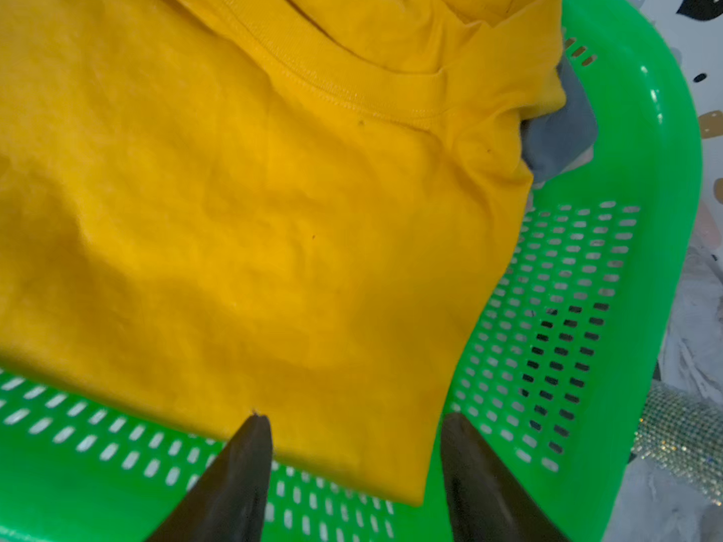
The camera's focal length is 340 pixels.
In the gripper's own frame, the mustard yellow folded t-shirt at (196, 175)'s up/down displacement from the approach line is 0.05m up.
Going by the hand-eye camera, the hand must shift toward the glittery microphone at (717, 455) down.
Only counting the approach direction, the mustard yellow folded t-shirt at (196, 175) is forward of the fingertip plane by 0.07m.
